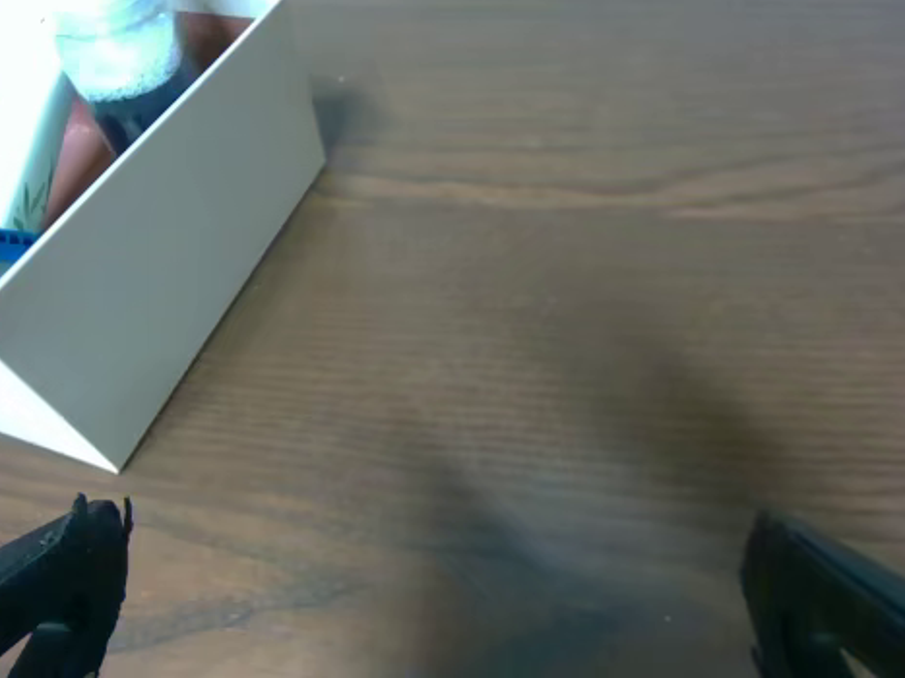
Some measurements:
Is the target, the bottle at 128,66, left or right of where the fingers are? left
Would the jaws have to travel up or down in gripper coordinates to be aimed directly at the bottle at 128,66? up
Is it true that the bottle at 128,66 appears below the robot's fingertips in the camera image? no
